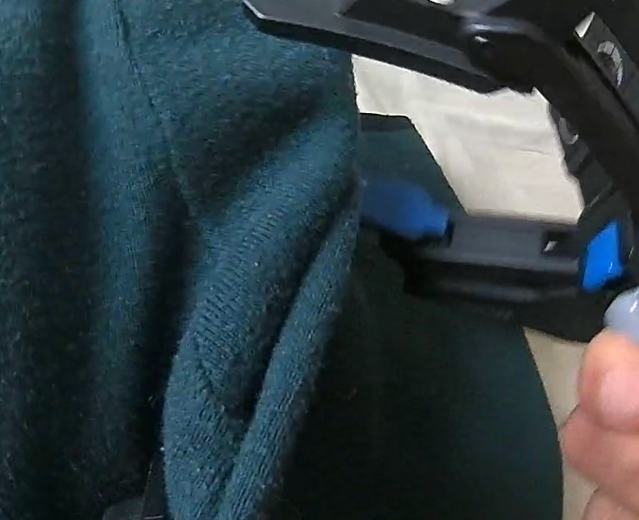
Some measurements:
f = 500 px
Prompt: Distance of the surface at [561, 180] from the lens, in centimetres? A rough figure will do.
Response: ~46 centimetres

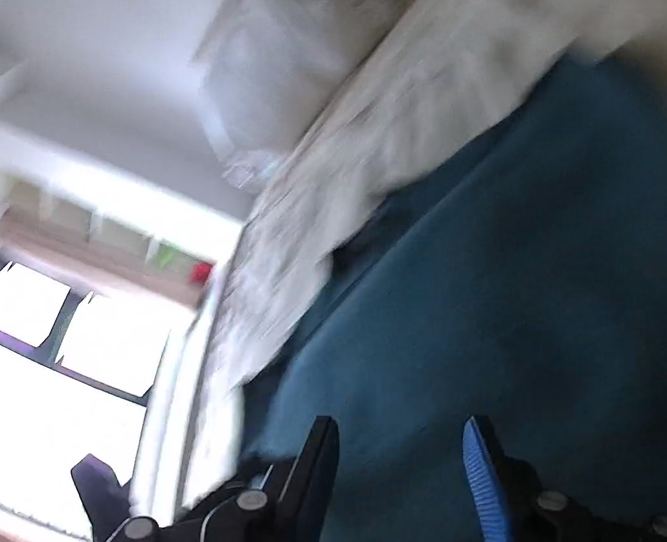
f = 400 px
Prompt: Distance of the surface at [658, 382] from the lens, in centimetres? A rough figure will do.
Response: ~9 centimetres

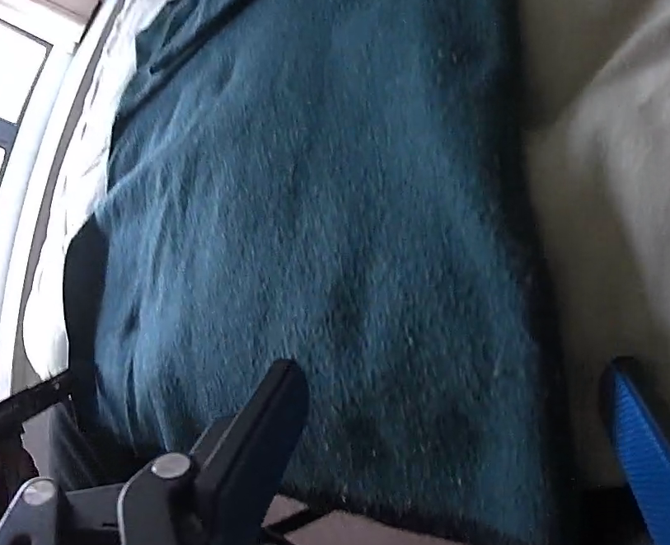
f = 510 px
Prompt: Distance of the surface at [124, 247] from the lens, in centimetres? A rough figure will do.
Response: ~39 centimetres

